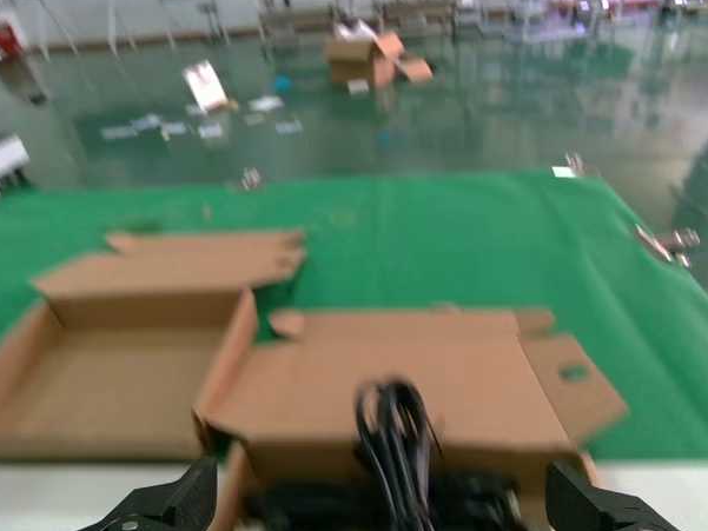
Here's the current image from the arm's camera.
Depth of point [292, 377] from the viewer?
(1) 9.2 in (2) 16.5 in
(2)
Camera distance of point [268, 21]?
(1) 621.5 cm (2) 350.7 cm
(1)
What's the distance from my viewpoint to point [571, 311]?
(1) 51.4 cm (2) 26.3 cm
(1)
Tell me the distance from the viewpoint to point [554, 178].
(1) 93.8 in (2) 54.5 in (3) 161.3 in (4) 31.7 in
(4)
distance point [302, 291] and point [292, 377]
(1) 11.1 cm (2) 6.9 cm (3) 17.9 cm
(3)
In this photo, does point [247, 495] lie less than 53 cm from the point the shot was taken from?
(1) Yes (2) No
(1)
